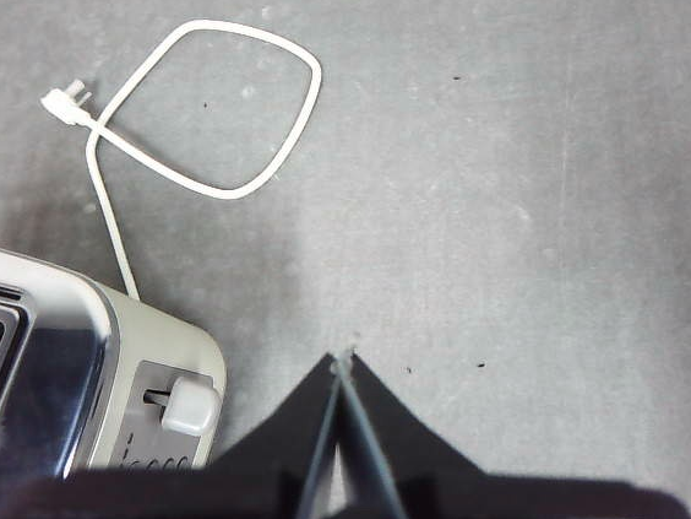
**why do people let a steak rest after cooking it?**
so it keeps its juices

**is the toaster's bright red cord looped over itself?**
it's looped, but it's white

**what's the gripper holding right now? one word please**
nothing

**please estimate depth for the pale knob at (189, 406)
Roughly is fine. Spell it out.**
Twenty-eight centimetres

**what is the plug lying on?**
a flat grey surface

